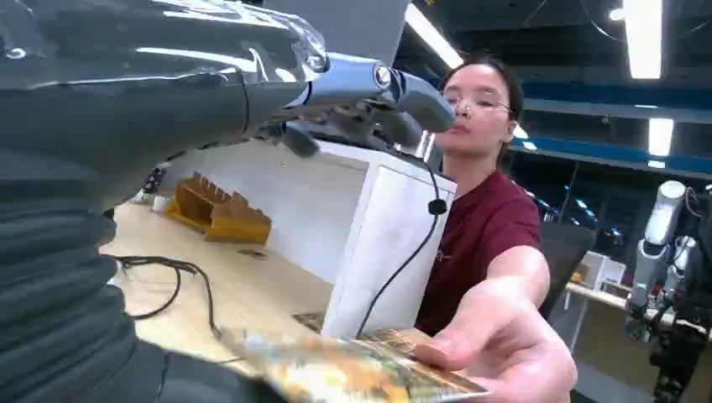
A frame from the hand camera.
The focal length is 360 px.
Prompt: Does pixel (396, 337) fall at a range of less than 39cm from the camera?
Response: No.

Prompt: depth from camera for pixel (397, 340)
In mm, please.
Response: The depth is 508mm.

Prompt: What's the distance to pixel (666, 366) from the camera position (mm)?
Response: Pixel (666, 366) sits about 1507mm away.

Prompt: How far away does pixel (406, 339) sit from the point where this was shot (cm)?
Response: I'd estimate 52.3cm.

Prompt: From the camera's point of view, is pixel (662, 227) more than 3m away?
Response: No.

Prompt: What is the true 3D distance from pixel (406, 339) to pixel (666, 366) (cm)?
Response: Around 164.5cm.

